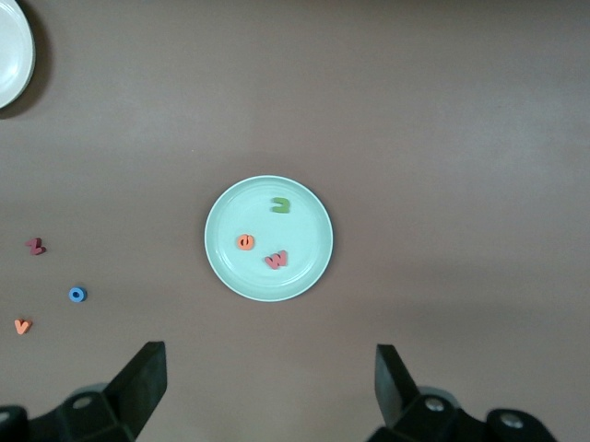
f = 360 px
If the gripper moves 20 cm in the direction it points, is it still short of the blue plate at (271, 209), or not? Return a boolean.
True

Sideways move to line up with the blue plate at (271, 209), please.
Left: 2.6 cm.

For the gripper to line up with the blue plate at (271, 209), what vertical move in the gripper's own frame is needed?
Up: 3.3 cm.

